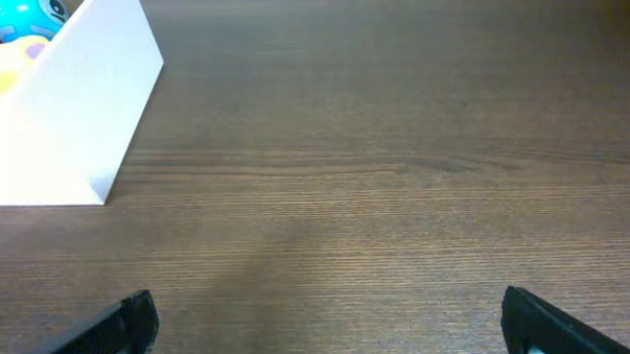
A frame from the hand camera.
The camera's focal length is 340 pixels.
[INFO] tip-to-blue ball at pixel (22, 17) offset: left by 9.7 inches, up by 3.2 inches, forward by 9.2 inches
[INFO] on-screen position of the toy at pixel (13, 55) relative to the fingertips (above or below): above
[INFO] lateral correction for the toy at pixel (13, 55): left
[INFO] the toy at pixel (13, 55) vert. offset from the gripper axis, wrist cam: up by 2.2 inches
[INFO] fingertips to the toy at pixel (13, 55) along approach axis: 6.2 inches
